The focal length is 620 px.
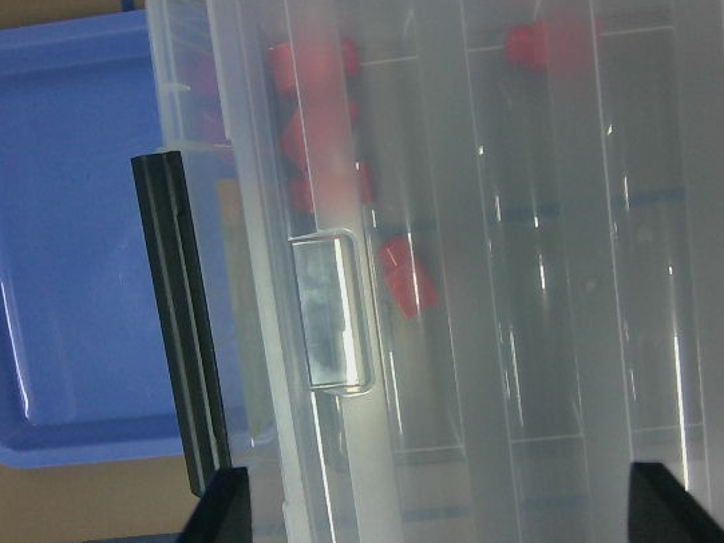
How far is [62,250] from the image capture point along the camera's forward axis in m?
0.498

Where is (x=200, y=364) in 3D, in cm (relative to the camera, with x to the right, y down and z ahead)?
(-7.9, 4.6, 30.9)

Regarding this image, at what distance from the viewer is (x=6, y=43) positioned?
1.496 ft

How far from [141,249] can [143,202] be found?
0.200m

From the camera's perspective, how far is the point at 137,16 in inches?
17.39

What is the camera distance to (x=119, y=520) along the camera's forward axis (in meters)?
0.526

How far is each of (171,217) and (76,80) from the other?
24.7cm

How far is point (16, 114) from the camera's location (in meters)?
0.486

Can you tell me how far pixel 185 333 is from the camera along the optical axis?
30.8 cm

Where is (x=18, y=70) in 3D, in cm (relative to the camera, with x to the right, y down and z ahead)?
(-26.0, -15.3, 47.6)

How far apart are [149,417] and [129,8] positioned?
31.8cm

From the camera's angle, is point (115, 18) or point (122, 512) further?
point (122, 512)

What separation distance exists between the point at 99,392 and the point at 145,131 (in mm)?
212

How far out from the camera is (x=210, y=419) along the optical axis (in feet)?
1.021

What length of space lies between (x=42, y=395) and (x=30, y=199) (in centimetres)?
15.8

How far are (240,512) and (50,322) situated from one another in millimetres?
428

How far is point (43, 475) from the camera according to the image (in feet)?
1.728

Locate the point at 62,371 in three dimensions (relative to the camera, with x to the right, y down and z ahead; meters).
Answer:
(-0.241, 0.080, 0.511)

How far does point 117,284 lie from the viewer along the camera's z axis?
0.497 metres
